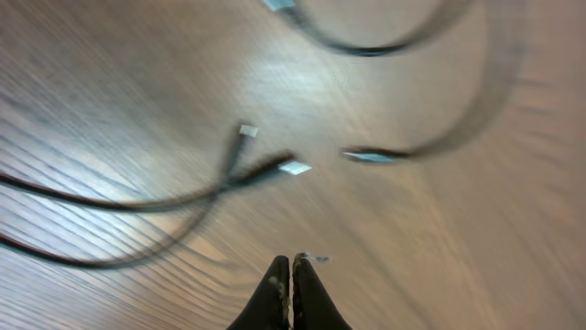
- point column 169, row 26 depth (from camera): 6.3 in
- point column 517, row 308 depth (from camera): 16.1 in
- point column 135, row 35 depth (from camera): 6.2 in
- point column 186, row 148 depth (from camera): 7.5 in
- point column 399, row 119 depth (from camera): 8.8 in
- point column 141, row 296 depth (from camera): 9.2 in
